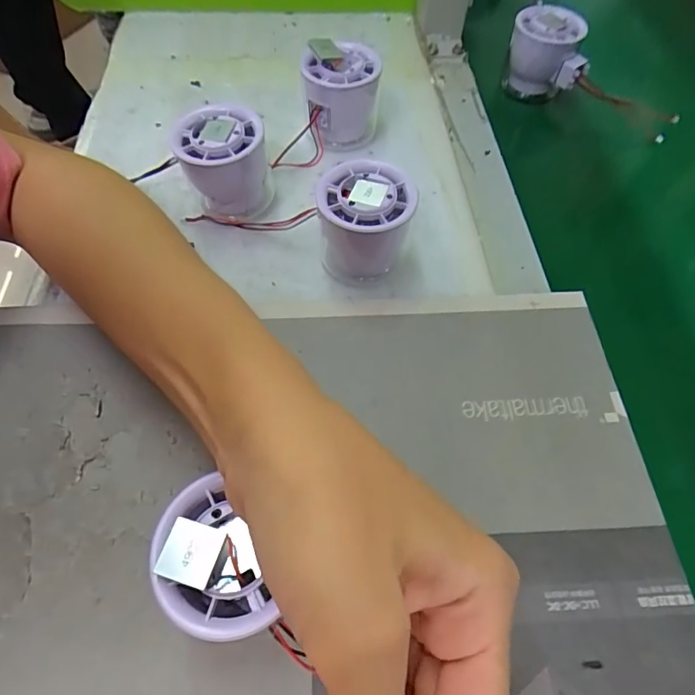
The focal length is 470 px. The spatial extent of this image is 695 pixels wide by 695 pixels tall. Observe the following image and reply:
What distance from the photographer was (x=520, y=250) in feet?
1.060

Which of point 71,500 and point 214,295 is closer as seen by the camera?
point 214,295

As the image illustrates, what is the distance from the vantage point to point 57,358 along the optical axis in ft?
0.883

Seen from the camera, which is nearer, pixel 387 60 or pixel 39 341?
pixel 39 341

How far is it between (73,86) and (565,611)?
174.3 centimetres

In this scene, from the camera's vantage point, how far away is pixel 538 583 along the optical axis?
0.211 metres

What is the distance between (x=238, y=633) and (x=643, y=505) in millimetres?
194

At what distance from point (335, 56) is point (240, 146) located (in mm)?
119

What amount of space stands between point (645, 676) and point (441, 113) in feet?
1.314

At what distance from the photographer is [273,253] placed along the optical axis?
313 mm

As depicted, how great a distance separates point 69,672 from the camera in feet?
0.640

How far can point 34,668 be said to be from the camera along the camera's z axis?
0.195 m

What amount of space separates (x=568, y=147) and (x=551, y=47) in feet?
0.288

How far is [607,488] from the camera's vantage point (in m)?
0.231

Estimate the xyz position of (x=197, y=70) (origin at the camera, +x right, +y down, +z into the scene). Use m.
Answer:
(-0.132, -0.244, 0.410)

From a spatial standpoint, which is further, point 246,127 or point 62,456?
point 246,127

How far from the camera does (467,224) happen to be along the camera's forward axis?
33.9 centimetres

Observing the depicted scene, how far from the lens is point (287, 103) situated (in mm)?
386

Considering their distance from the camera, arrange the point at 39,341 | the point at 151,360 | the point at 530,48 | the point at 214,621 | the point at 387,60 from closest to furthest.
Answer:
the point at 214,621 < the point at 151,360 < the point at 39,341 < the point at 530,48 < the point at 387,60

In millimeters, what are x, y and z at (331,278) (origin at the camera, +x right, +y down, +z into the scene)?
(-10, -44, 299)

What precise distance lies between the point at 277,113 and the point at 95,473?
0.303 m

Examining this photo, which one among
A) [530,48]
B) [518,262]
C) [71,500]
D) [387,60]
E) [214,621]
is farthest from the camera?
[387,60]

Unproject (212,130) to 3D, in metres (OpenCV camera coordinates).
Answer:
(-0.084, -0.135, 0.290)
